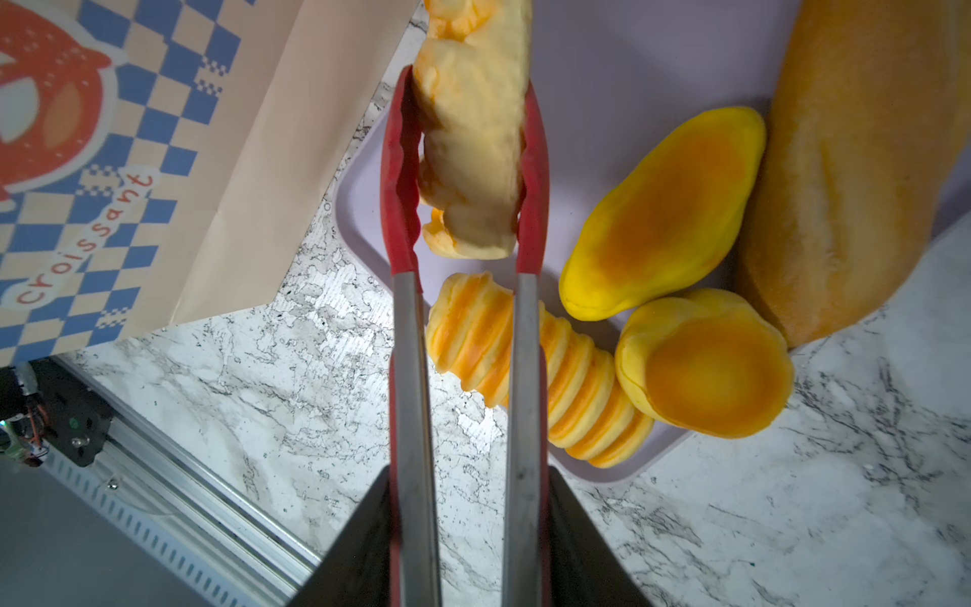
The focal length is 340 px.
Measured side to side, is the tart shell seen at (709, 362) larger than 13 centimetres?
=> No.
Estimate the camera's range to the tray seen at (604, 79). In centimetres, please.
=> 19.7 centimetres.
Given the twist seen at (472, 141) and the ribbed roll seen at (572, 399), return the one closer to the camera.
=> The twist.
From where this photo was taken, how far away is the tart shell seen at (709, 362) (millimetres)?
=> 163 millimetres.
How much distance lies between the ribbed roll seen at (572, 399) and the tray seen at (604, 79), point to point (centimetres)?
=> 17.3 centimetres.
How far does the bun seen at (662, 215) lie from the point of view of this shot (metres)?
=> 0.167 metres.
